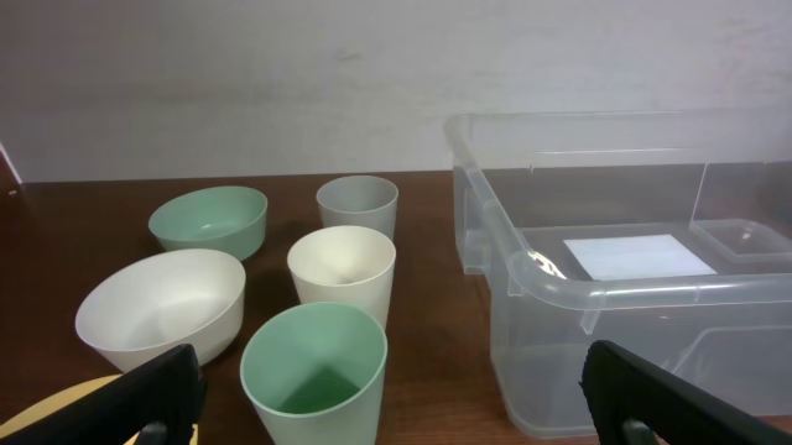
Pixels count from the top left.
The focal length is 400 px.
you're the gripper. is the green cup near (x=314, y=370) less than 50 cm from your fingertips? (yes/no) Yes.
